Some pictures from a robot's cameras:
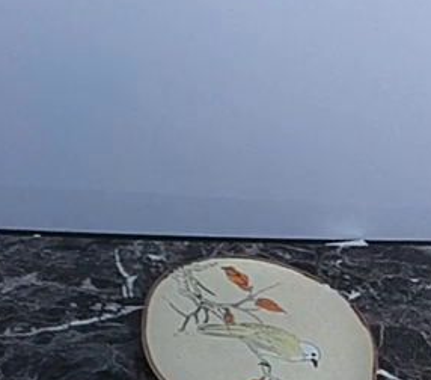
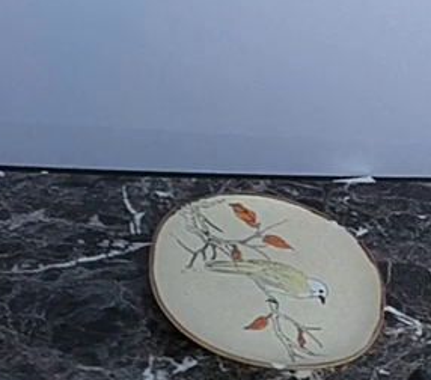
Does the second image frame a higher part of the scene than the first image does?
no
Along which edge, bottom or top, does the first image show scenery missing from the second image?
top
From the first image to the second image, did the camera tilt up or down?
down
